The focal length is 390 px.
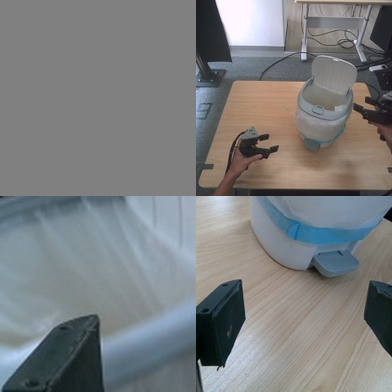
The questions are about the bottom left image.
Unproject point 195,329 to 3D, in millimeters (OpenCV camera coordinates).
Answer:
(33, 12, 128)

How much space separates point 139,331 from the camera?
0.131 m

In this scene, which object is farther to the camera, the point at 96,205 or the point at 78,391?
the point at 96,205

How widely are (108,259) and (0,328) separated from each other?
85 millimetres

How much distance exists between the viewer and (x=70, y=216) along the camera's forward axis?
28.1 centimetres

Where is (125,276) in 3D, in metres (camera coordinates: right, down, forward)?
(0.020, -0.013, 0.286)

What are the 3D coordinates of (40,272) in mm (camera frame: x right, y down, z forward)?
(-37, -14, 282)

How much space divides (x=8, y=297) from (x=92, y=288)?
57mm

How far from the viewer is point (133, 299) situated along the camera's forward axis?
0.289m

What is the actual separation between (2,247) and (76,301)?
0.060 meters

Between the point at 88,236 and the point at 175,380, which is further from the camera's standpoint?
the point at 88,236

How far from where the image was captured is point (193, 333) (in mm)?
128

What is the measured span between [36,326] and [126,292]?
6.6 cm

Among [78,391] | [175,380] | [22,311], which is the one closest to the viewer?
[78,391]

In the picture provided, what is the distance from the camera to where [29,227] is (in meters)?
0.278

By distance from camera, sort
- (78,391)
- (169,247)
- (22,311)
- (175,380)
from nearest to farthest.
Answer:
(78,391), (175,380), (169,247), (22,311)

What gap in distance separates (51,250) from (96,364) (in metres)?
0.196

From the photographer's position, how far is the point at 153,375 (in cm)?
12.8

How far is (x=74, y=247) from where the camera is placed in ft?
0.934

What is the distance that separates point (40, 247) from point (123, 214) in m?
0.060

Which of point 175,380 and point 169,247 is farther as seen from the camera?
point 169,247

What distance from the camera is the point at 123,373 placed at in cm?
12.5

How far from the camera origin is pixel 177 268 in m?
0.245
